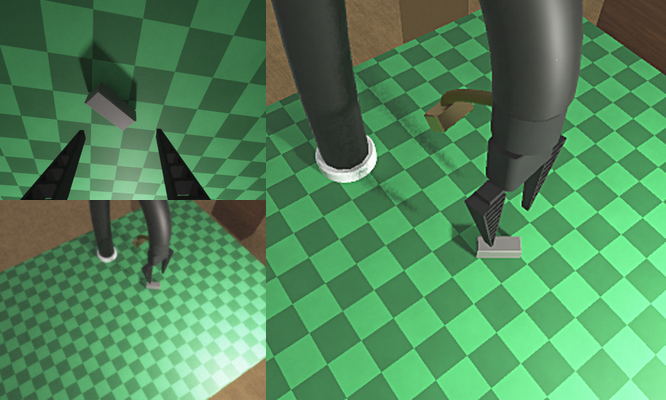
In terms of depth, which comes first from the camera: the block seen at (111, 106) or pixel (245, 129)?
the block seen at (111, 106)

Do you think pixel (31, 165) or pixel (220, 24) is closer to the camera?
pixel (220, 24)

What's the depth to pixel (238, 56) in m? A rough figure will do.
0.16 m

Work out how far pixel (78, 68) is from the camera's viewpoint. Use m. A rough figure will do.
0.17 m

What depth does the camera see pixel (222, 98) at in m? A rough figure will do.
0.19 m

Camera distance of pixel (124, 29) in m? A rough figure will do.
0.15 m

